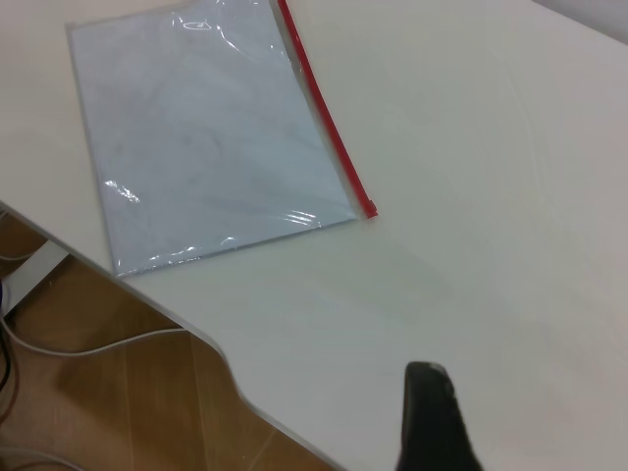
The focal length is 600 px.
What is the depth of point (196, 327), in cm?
49.2
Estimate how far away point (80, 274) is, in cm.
138.2
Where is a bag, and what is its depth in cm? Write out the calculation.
Location: (207, 137)
Edge pixels: (90, 152), (315, 107)
Span in pixels = sqrt((315 - 90)**2 + (152 - 107)**2) = 229 px
Physical span ~ 22.5 cm
Distance from the camera = focal length * physical span / span in pixels = 600 * 22.5 / 229 = 59.0 cm
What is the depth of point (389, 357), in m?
0.490
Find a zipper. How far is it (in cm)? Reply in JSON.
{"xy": [324, 122], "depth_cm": 60.7}
